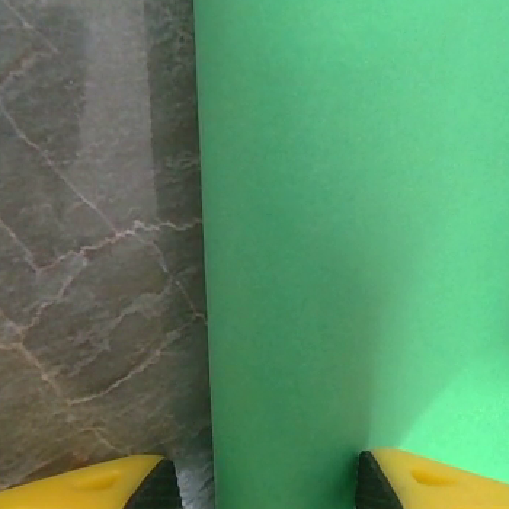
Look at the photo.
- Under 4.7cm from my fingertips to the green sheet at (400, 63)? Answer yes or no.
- no
